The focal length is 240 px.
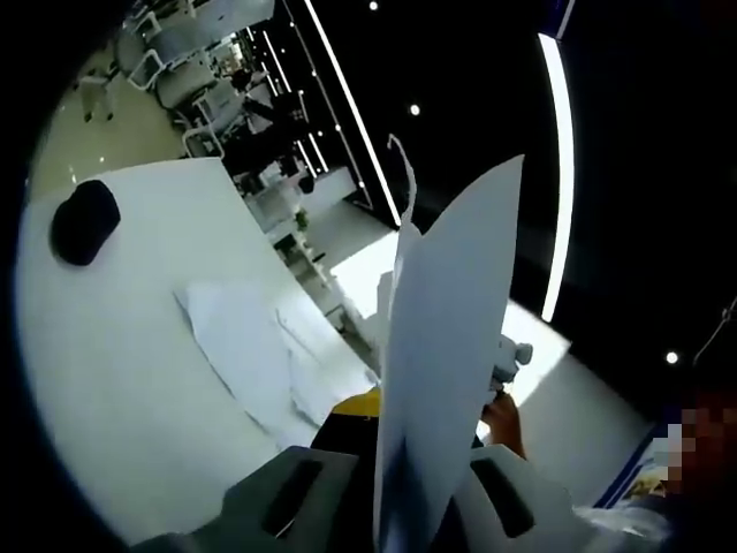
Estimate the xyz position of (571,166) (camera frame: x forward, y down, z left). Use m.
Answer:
(1.204, -0.772, -1.255)

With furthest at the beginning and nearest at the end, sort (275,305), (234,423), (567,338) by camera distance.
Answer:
(567,338) → (275,305) → (234,423)

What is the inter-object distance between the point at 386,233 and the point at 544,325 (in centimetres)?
366.4

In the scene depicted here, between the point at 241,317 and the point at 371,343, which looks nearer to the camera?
the point at 241,317

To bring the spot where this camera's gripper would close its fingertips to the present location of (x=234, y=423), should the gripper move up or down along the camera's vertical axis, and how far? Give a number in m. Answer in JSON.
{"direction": "down", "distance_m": 0.097}

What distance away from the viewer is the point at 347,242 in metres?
5.179

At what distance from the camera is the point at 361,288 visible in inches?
162.72

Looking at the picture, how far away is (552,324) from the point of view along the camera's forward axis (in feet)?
8.216

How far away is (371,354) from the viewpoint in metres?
2.837

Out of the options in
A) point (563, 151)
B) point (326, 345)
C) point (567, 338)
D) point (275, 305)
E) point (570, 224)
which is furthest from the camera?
point (567, 338)

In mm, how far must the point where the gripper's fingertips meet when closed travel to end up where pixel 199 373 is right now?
200

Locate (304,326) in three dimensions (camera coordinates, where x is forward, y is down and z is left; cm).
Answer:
(74.2, 15.8, 28.0)

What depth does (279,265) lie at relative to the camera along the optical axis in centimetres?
90.9

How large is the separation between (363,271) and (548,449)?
397.6cm

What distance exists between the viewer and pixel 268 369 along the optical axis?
1.094 feet

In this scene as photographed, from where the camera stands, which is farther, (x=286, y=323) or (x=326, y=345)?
(x=326, y=345)

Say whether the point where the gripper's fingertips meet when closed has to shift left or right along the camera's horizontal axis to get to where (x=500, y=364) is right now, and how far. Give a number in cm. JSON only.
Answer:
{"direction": "right", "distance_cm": 16.5}

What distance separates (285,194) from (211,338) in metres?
2.432

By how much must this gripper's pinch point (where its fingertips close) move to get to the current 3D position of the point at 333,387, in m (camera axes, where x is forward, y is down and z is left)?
(0.478, 0.249, 0.155)

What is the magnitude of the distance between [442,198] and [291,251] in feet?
8.411

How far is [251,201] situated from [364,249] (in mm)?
2975

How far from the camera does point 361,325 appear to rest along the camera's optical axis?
3.375 meters

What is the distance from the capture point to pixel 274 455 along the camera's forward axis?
193mm

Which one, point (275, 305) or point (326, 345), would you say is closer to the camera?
point (275, 305)

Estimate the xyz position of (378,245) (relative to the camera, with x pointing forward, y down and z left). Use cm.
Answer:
(489.8, -64.4, 25.7)

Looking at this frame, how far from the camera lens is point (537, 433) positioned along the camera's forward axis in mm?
1667

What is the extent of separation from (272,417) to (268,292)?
15.93 inches
